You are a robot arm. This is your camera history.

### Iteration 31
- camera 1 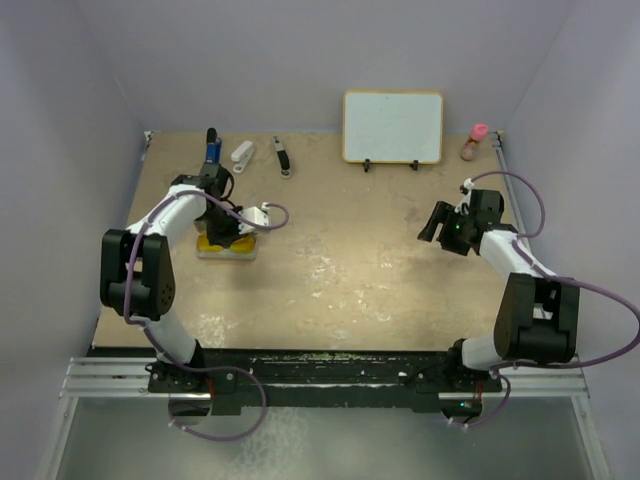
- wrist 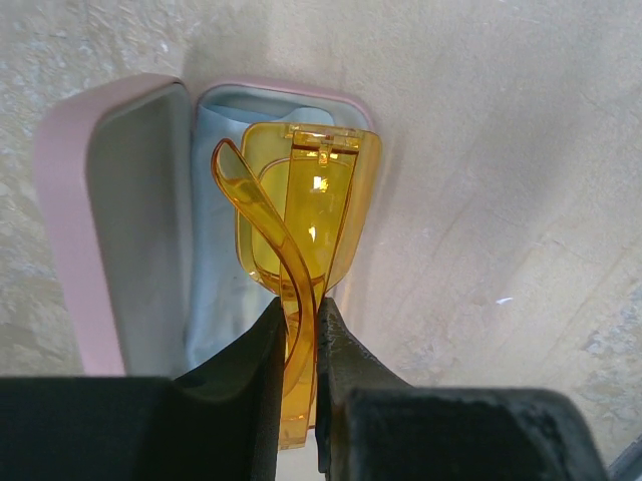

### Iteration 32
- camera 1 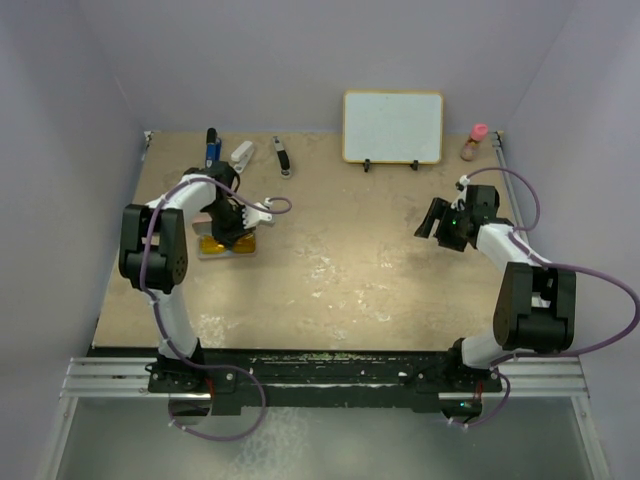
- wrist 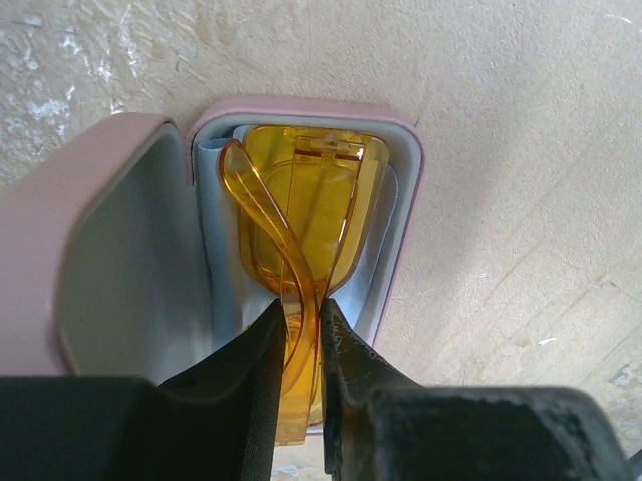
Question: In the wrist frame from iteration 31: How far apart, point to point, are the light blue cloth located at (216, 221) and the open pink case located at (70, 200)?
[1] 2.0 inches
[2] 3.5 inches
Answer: [2] 3.5 inches

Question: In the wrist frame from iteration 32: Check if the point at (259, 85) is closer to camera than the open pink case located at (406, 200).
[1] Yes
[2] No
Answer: [1] Yes

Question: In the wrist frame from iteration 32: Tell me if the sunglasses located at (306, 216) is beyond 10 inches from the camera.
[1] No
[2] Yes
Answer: [1] No

